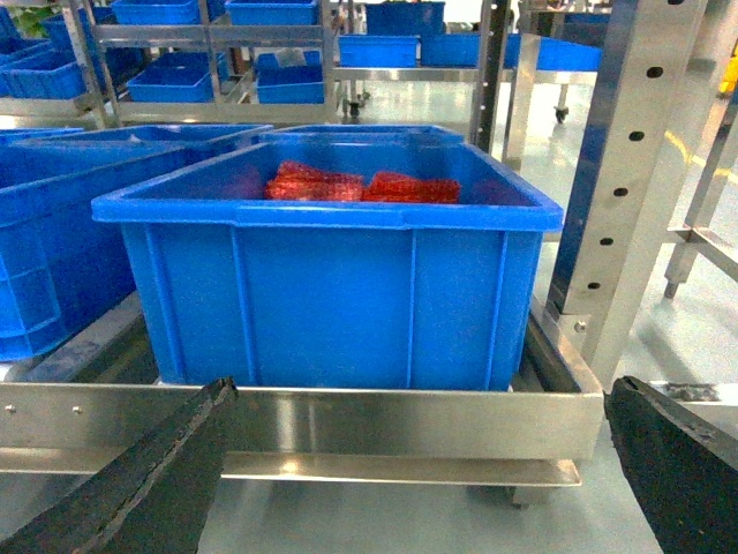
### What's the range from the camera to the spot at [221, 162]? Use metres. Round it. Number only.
0.56

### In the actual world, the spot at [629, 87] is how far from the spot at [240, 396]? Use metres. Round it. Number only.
0.40

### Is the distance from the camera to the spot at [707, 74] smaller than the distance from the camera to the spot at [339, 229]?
Nope

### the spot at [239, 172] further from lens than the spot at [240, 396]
Yep

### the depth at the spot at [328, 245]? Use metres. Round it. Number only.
0.34

